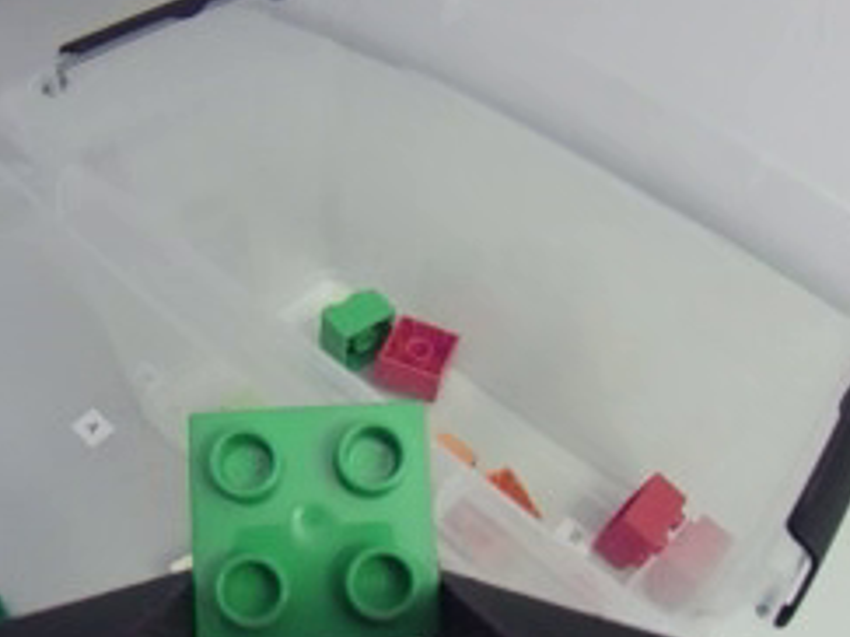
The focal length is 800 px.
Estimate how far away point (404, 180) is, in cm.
36.6
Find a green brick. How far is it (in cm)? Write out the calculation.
Location: (309, 530)
Edge pixels: (192, 532), (430, 520)
Size in pixels = √((430 − 192)² + (532 − 520)²) = 238 px
Real size ≈ 3.0 cm
Distance = focal length × real size ÷ size in pixels = 800 × 3.0 ÷ 238 = 10.1 cm
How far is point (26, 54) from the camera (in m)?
0.620
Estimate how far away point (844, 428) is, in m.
0.163
